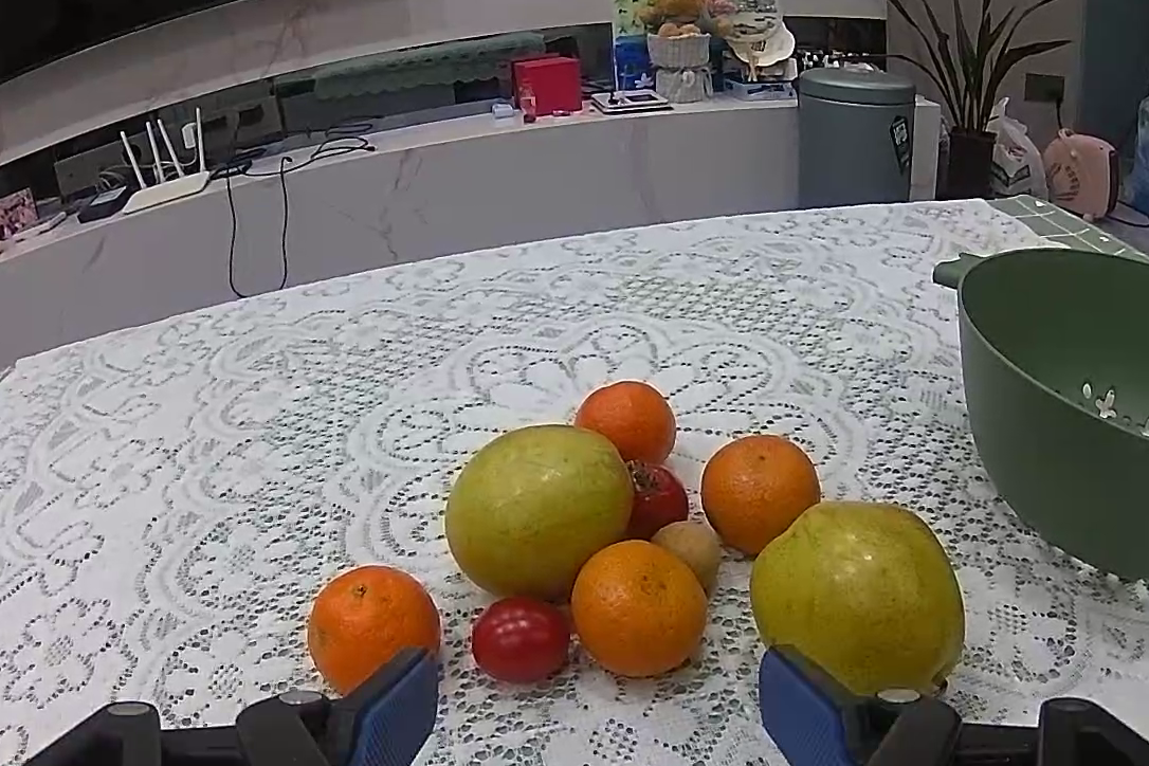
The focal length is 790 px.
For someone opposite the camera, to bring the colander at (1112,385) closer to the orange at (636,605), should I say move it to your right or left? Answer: right
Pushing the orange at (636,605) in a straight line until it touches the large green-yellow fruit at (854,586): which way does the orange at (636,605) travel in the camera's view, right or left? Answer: right
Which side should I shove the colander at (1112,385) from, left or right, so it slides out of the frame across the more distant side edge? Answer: right
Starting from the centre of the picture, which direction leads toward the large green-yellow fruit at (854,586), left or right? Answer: right
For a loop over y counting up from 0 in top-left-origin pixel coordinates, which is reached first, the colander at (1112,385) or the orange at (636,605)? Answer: the colander
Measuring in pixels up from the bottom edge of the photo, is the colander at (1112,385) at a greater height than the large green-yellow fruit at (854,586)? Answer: yes
